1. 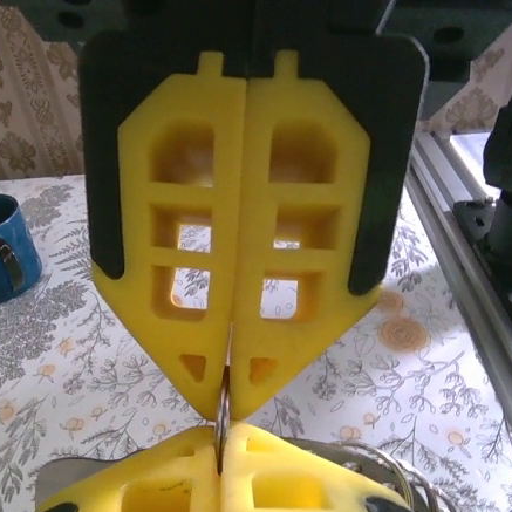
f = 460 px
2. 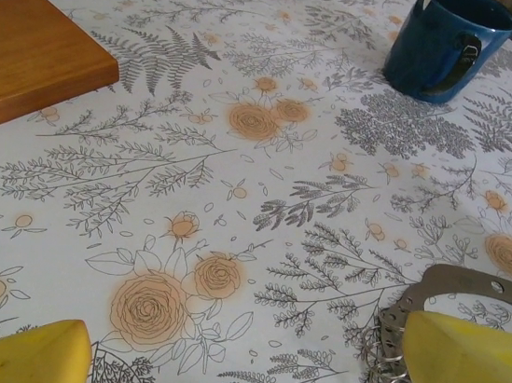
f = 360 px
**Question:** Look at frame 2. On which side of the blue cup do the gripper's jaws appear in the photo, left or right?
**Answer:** Left

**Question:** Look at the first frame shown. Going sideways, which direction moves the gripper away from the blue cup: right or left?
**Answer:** Right

